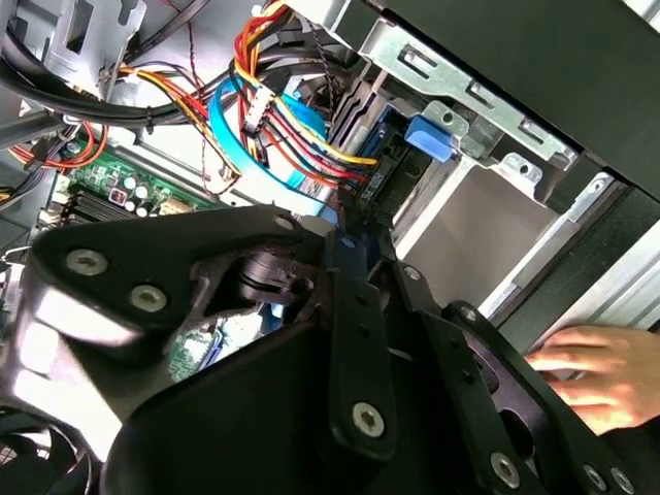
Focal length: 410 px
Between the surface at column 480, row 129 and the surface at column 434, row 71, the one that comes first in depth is the surface at column 434, row 71.
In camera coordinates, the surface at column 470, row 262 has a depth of 8.8 in.
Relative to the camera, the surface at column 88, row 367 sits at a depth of 2.5 in.
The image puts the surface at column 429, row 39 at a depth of 4.7 in.
